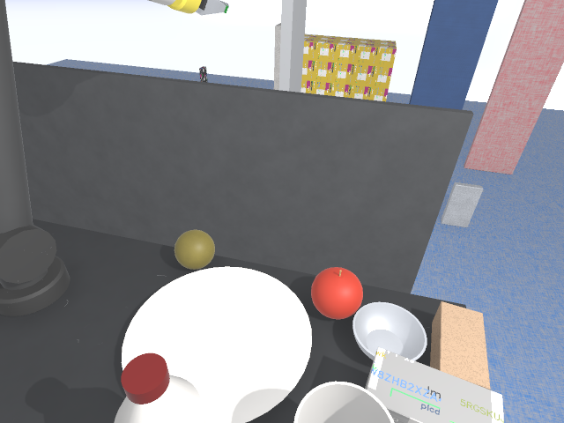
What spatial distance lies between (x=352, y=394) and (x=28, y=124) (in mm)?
1129

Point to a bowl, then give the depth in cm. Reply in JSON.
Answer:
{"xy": [389, 330], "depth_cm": 51.4}

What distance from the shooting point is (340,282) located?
0.500 metres

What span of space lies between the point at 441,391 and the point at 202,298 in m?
0.345

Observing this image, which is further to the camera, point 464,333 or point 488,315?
point 488,315

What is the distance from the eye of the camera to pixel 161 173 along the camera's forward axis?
1003mm

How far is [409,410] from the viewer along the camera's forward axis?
0.347m

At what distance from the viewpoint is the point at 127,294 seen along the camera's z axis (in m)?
0.557

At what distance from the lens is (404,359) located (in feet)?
1.285

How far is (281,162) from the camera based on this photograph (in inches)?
35.14

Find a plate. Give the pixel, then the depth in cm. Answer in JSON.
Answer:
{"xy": [226, 339], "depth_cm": 49.3}

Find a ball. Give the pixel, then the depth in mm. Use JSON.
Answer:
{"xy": [194, 249], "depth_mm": 568}

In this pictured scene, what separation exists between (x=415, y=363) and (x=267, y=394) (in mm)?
174

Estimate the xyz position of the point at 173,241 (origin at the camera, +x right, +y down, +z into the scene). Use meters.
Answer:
(-0.351, 0.095, 1.146)

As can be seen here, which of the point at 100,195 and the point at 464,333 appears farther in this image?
the point at 100,195

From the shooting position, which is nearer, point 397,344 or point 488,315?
point 397,344

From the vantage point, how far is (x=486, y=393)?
0.363 m

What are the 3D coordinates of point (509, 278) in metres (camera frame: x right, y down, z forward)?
(1.180, 0.349, 1.841)

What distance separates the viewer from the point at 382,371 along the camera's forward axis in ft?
1.243

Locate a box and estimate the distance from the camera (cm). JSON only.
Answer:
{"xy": [460, 344], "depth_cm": 44.9}

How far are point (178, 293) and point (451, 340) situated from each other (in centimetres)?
38.8
